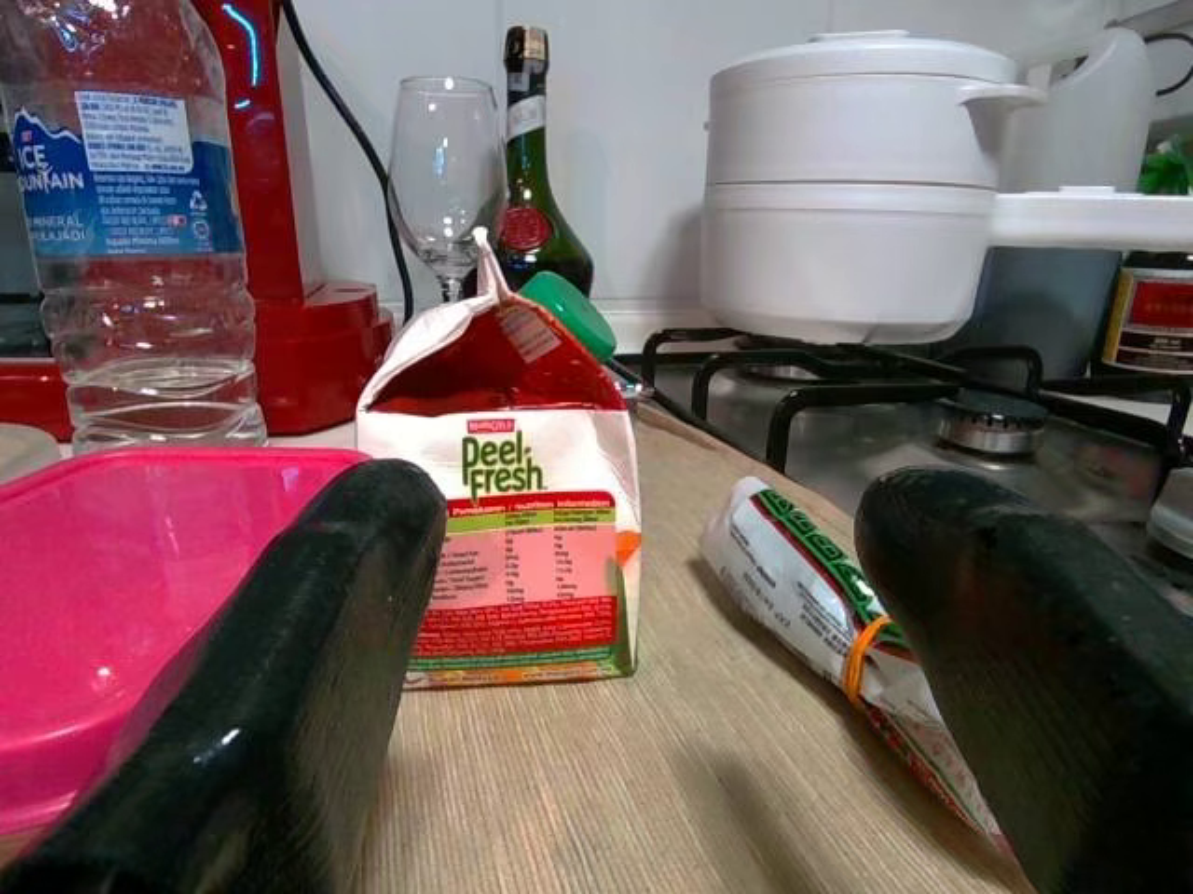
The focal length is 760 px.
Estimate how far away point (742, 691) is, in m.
0.185
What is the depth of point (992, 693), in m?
0.076
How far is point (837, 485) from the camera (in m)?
0.325
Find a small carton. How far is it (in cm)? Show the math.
Pixel: (487, 395)
Edges: (479, 290), (522, 680)
Apparent span = sqrt((522 - 479)**2 + (680 - 290)**2) = 392 px
Real span ~ 9.2 cm
Depth = focal length * real span / apparent span = 760 * 9.2 / 392 = 17.8 cm
